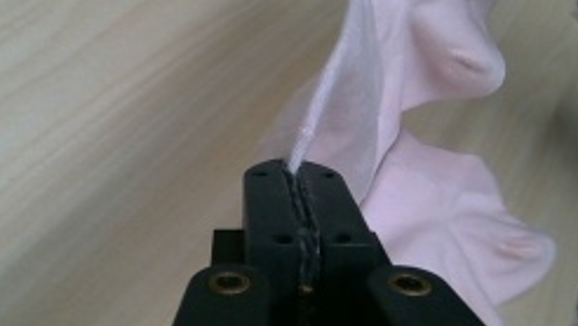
Q1. depth of the spot at pixel (135, 263)
Roughly is fine.
A1. Looks like 0.17 metres.

Q2. Given the spot at pixel (407, 223) and the spot at pixel (128, 212), return the one closer to the camera.
A2. The spot at pixel (128, 212) sits closer.

Q3. What is the Euclidean distance between the spot at pixel (205, 216) and the spot at pixel (407, 223)? Roughly is fine.
A3. approx 0.09 metres

Q4. Say which is more distant from the camera: the spot at pixel (261, 277) or the spot at pixel (205, 216).
A4. That's the spot at pixel (205, 216).

Q5. I'd like to know the distance between the spot at pixel (569, 273) and the spot at pixel (135, 263). Roughly is fine.
A5. Roughly 0.22 metres in a straight line.

Q6. The spot at pixel (569, 273) further away than the spot at pixel (153, 130)?
A6. yes

Q7. Give me the direct distance from the spot at pixel (261, 277) to the spot at pixel (128, 212). Roughly is fine.
A7. roughly 0.12 metres

